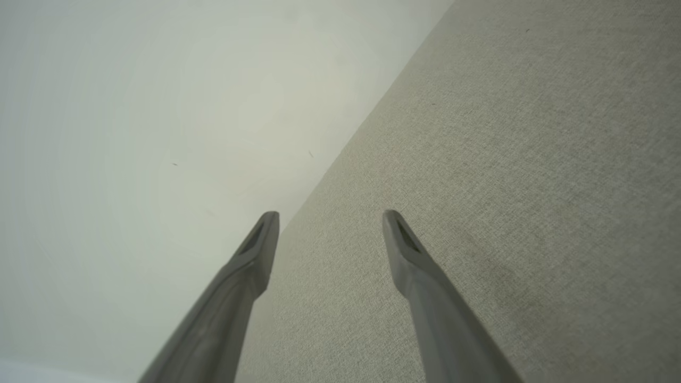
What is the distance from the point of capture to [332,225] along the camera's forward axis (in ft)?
0.97

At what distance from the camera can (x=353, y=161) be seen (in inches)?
13.46

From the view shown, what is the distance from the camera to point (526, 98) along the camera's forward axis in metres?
0.17

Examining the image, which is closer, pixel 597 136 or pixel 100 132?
pixel 597 136

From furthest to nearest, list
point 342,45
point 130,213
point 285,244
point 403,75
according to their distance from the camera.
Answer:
point 130,213 → point 342,45 → point 285,244 → point 403,75

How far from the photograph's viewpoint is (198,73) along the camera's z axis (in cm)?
47.0

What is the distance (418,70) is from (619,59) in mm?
207

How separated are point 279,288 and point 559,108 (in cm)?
32.7

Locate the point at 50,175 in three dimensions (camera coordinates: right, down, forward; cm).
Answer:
(-60.4, -3.3, 51.8)

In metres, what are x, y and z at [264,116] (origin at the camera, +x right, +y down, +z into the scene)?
(-0.150, -0.149, 0.523)

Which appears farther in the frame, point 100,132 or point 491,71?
point 100,132

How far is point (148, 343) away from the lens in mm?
798

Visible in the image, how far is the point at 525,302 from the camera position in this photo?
12.6cm

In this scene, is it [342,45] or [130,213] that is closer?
[342,45]

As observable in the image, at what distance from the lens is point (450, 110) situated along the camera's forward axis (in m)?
0.23

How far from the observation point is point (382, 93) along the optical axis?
53.3 centimetres

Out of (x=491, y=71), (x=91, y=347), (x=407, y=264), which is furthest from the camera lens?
(x=91, y=347)

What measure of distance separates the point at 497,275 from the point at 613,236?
0.05 meters

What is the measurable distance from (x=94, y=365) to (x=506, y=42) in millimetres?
1333

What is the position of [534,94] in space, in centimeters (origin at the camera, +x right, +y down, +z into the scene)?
(12.8, -6.3, 16.7)

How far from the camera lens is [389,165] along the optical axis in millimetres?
262

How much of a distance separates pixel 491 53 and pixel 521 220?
0.16 meters

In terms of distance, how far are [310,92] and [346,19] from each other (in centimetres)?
14.1
